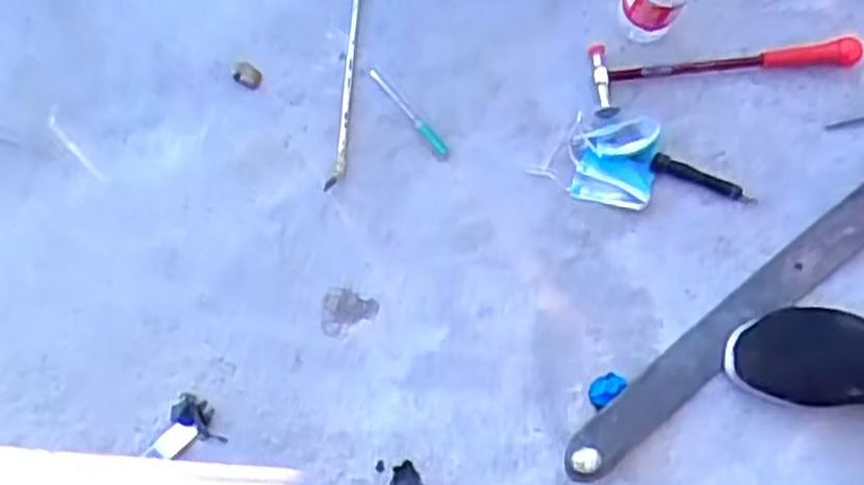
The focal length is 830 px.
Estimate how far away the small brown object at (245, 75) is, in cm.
92.6
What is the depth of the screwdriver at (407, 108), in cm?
92.4
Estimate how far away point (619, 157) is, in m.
0.870
